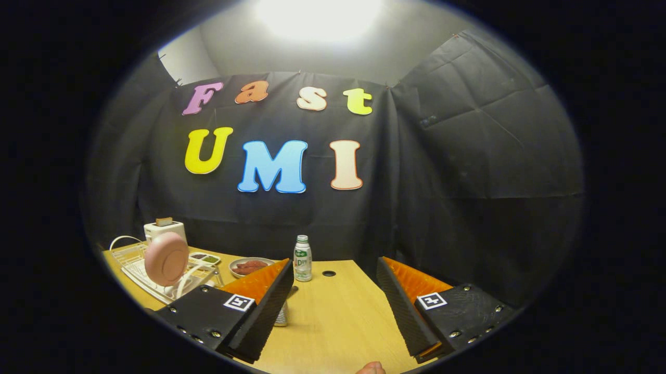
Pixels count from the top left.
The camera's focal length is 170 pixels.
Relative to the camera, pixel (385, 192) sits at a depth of 87.7 cm.
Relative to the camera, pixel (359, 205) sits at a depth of 85.9 cm.
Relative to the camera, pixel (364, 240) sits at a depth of 85.2 cm.
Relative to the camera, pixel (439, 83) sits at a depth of 57.1 cm.
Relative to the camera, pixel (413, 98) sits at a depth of 78.3 cm.
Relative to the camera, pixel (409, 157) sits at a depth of 83.2 cm.
